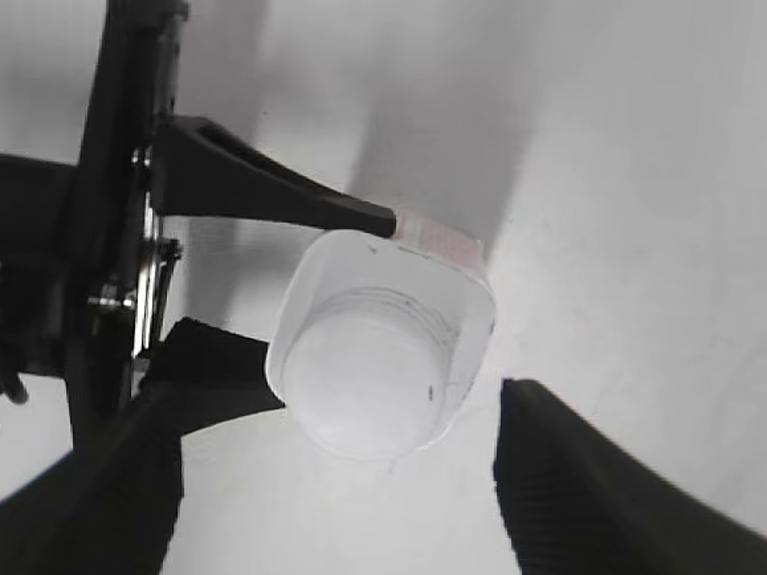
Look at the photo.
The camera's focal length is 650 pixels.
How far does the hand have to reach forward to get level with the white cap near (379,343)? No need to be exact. 3 cm in the pointing direction.
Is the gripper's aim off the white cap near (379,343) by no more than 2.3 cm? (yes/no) Yes.
